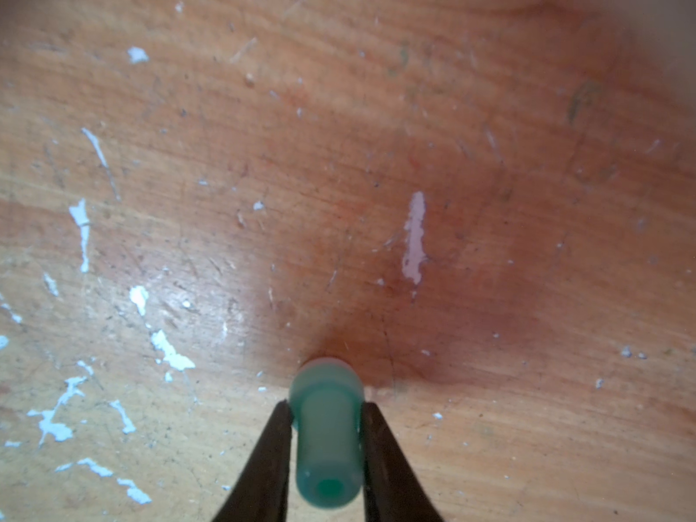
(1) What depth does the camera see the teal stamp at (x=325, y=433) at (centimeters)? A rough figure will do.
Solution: 8 centimeters
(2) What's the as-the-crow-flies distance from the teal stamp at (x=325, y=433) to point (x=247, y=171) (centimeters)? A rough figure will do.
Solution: 7 centimeters
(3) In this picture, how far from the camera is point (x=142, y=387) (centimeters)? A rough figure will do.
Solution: 10 centimeters
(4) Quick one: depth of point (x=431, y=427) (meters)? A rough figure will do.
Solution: 0.12 meters
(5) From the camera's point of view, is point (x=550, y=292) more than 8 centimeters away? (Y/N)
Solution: Y
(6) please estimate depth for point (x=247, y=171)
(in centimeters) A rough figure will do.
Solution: 8 centimeters
